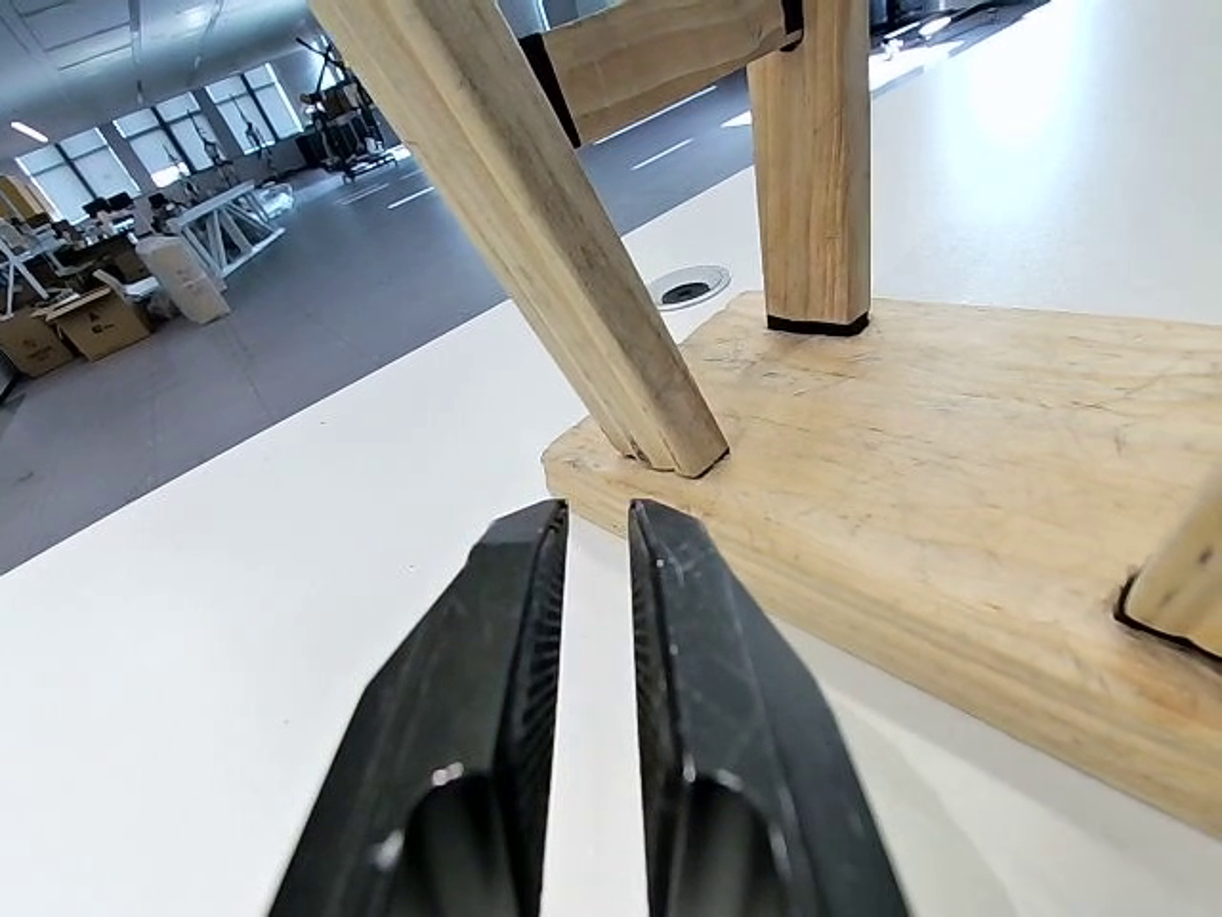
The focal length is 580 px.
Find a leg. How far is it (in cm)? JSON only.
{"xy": [447, 75], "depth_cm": 11.8}
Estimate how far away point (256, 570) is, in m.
0.264
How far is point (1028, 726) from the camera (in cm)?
12.2
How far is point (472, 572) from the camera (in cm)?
7.2
